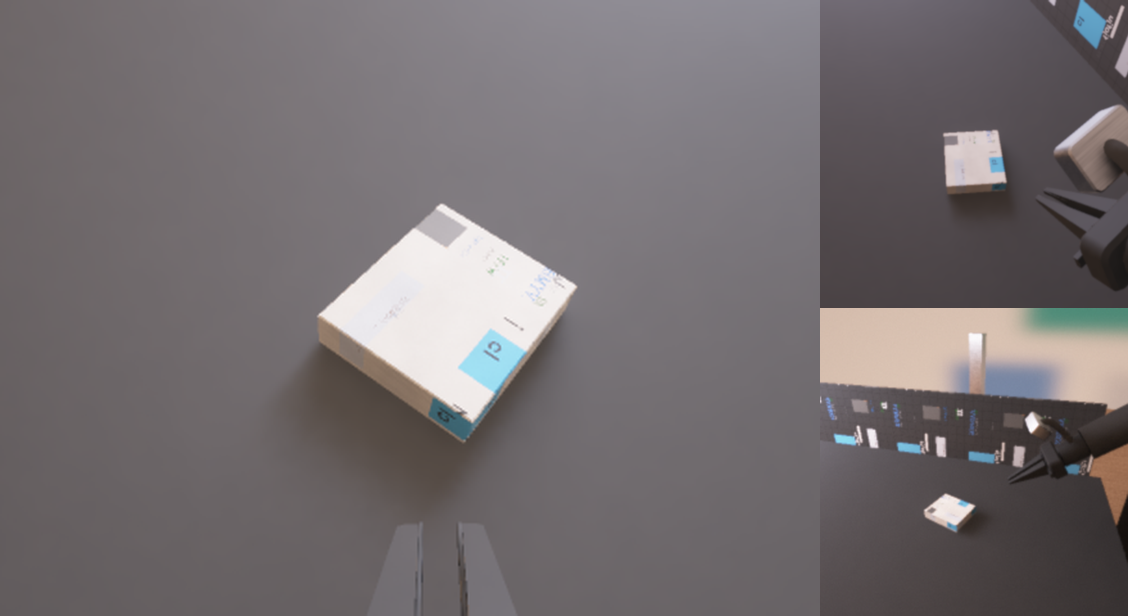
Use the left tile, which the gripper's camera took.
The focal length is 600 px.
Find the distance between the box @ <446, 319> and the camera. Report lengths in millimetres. 283 millimetres.
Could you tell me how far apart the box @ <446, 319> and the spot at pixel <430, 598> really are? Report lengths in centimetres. 12.2 centimetres.
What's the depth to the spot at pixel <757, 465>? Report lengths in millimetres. 278 millimetres.
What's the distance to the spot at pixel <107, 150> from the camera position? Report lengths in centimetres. 35.7 centimetres.
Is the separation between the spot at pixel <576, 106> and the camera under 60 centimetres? Yep.
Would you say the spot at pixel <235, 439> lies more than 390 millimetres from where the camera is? Nope.
